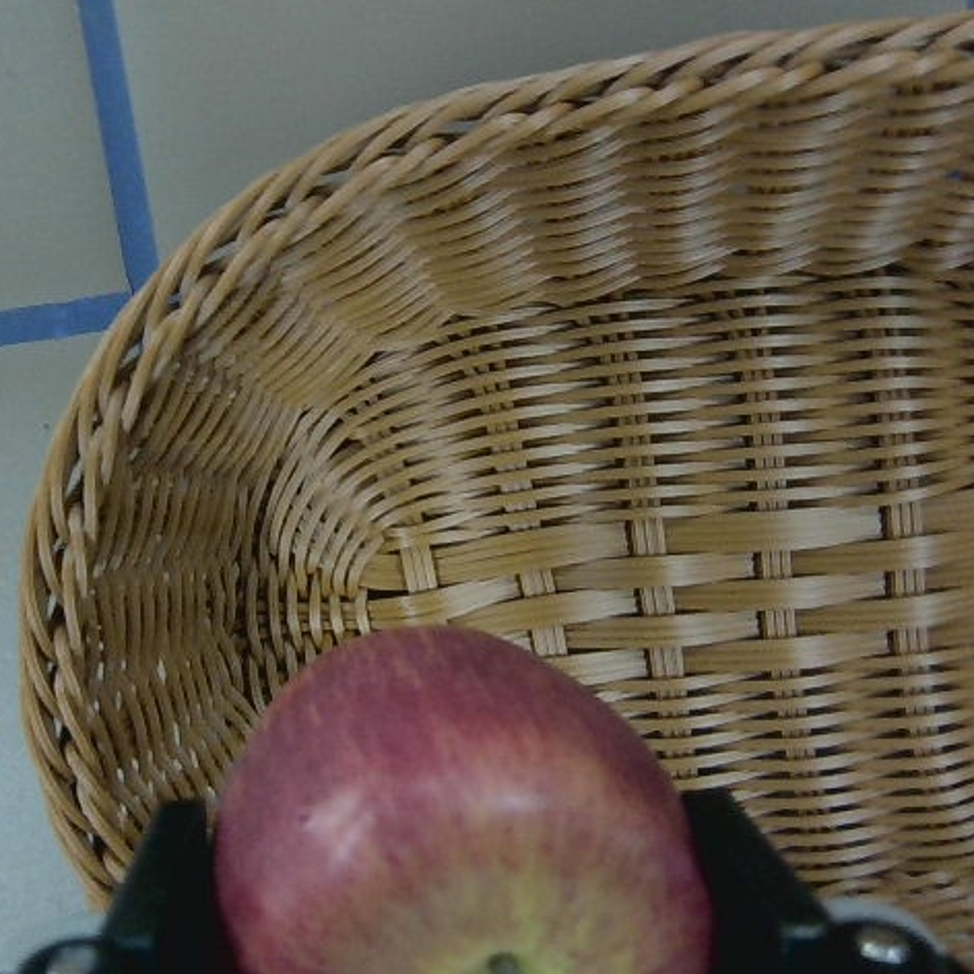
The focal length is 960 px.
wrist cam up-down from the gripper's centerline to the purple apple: up 0.018 meters
